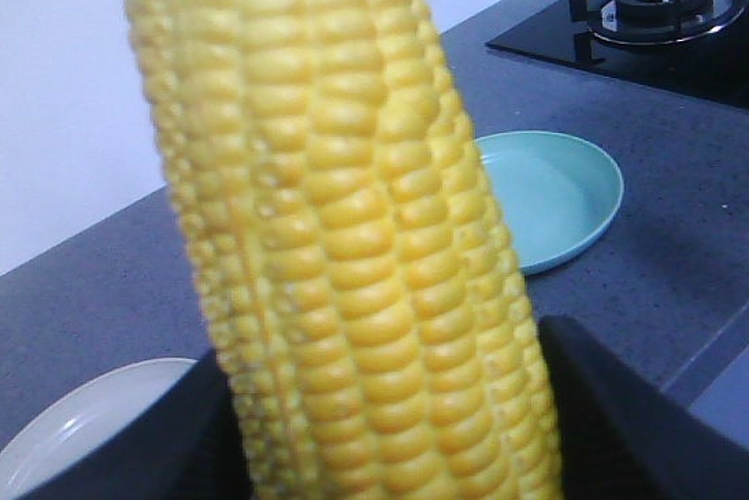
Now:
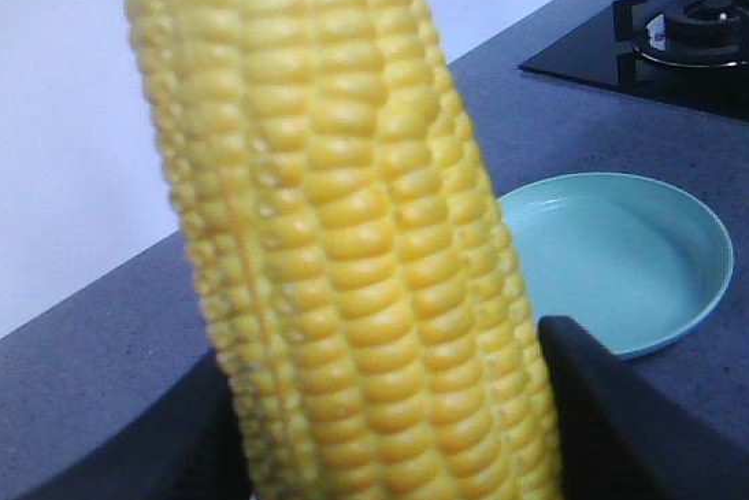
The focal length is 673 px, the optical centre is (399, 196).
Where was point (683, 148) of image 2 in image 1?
[613, 113]
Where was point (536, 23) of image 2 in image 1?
[509, 6]
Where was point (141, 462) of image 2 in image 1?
on the gripper
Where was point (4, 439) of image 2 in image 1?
[17, 343]
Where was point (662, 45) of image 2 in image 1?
[613, 26]
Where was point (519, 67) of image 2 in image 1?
[486, 45]
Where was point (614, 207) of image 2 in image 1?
[543, 160]
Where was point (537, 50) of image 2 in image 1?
[504, 29]
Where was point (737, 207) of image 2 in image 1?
[646, 161]
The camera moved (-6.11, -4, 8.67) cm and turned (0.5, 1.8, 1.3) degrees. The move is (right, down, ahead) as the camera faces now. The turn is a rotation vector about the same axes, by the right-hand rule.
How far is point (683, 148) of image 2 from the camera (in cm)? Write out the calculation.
Match in image 1: (613, 113)
Lens distortion: small
With the camera's turn undone = (613, 113) rotated by (-0.5, -1.8, -1.3) degrees = (588, 115)
Shift in x = 588 - 683 = -95 px
Pixels from centre = 588 - 399 = 189 px
Depth = (focal length * move right - pixels from centre * move ahead) / shift = (673 * (-6.11) - 189 * 8.67) / (-95) = (-4112.03 - 1638.63) / (-95) = -5750.66 / (-95) = 60.5 cm
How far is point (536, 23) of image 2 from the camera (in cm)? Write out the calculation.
Match in image 1: (509, 6)
Lens distortion: small
With the camera's turn undone = (509, 6) rotated by (-0.5, -1.8, -1.3) degrees = (483, 11)
Shift in x = 483 - 536 = -53 px
Pixels from centre = 483 - 399 = 84 px
Depth = (focal length * move right - pixels from centre * move ahead) / shift = (673 * (-6.11) - 84 * 8.67) / (-53) = (-4112.03 - 728.28) / (-53) = -4840.31 / (-53) = 91.3 cm
